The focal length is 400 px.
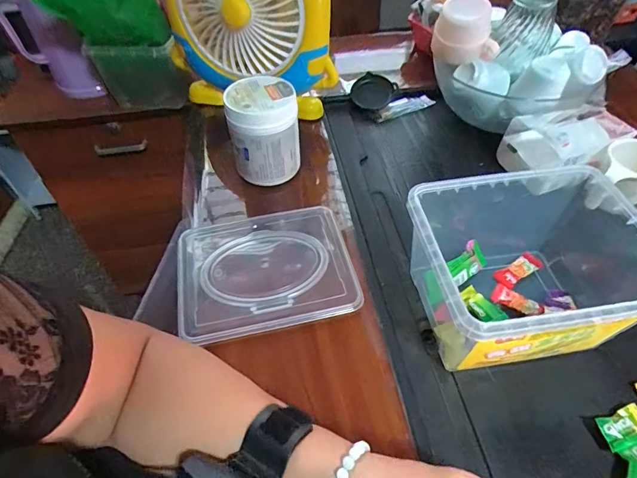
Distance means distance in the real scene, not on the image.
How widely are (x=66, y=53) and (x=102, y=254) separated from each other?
1.801 feet

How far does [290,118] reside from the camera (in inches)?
18.26

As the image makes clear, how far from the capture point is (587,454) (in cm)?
34.0

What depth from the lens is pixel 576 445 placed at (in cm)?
34.6

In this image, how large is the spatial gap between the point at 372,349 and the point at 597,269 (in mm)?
299

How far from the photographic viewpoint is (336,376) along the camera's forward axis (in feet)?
1.232

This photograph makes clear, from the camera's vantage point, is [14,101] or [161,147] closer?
[161,147]

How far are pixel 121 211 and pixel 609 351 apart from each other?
0.962 meters

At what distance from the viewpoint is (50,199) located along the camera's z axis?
138.3 centimetres

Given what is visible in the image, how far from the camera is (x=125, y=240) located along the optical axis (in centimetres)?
102.5

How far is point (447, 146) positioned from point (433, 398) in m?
0.408

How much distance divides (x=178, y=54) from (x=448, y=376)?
1.922ft

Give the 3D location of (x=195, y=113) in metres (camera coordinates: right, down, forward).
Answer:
(-0.215, -0.219, 0.699)

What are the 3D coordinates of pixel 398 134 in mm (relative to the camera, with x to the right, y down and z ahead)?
(127, -166, 636)

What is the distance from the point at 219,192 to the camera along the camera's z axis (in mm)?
708

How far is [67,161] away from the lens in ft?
2.743

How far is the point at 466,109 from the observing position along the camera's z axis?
1.913 feet

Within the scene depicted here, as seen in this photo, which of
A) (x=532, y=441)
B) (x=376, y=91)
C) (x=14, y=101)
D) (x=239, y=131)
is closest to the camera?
(x=532, y=441)

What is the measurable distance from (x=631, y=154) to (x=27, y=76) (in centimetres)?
127.0

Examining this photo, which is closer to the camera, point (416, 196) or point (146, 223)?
point (416, 196)

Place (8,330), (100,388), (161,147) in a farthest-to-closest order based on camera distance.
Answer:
(161,147) > (100,388) > (8,330)

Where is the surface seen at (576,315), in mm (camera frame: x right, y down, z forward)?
(192, 57, 297)

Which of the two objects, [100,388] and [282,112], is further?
[282,112]
